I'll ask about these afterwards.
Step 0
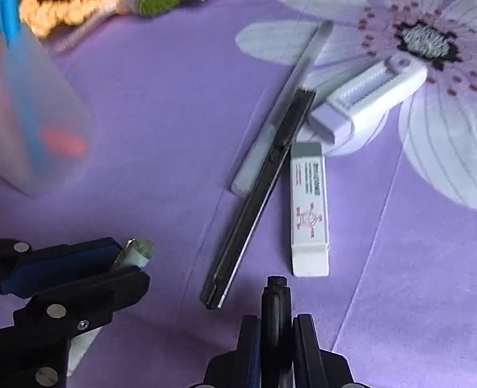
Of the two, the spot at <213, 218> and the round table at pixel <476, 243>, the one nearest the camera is the round table at pixel <476, 243>.
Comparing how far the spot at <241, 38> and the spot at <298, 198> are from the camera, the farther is the spot at <241, 38>.
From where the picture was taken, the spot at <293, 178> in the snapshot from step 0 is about 16 cm away.
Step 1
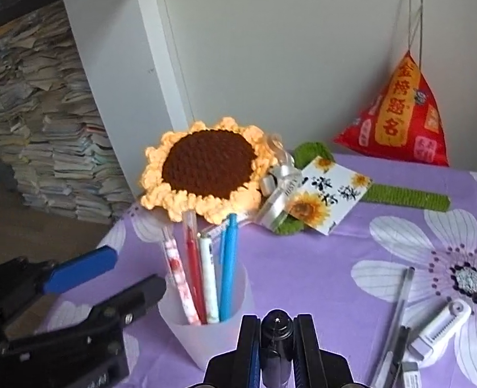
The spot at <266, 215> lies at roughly 41 cm from the camera.
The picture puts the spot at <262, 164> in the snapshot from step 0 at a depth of 17 cm.
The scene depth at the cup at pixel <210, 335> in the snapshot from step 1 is 24 cm.
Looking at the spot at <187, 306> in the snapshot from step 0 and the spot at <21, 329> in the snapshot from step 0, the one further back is the spot at <187, 306> in the snapshot from step 0.
